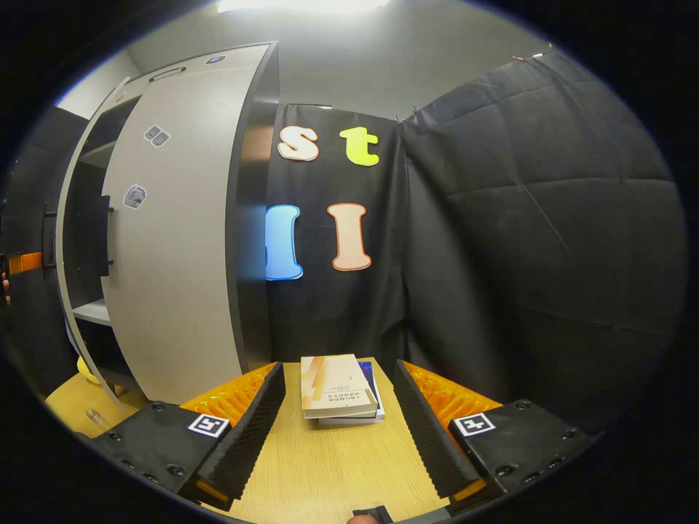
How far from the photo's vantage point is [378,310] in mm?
981

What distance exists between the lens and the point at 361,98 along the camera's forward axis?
107.8 cm

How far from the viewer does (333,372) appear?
586 millimetres

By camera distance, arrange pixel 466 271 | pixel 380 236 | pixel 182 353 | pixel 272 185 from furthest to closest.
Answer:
pixel 380 236 → pixel 272 185 → pixel 466 271 → pixel 182 353

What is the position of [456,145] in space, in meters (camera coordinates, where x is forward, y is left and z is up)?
(0.704, -0.409, 0.496)

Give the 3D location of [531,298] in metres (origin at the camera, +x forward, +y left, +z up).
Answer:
(0.474, -0.490, -0.107)

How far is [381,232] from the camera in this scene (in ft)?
3.310

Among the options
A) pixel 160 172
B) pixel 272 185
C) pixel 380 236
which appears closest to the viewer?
pixel 160 172

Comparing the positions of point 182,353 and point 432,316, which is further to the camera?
point 432,316

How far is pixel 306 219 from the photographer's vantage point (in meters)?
0.867

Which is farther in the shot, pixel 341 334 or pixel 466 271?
pixel 341 334

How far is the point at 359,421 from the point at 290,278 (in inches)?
22.21

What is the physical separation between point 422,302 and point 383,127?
3.361ft

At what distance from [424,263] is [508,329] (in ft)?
1.456

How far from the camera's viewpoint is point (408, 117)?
1.080 m

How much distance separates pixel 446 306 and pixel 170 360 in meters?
0.834

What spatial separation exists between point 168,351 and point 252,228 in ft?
1.088

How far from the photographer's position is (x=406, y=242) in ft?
3.246

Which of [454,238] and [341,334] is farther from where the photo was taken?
[341,334]

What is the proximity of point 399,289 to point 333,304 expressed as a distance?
11.56 inches

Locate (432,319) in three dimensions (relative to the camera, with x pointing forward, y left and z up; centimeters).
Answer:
(82.6, -31.9, -24.9)

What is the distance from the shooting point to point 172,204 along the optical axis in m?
0.278

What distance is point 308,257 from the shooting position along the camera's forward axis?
0.864 metres
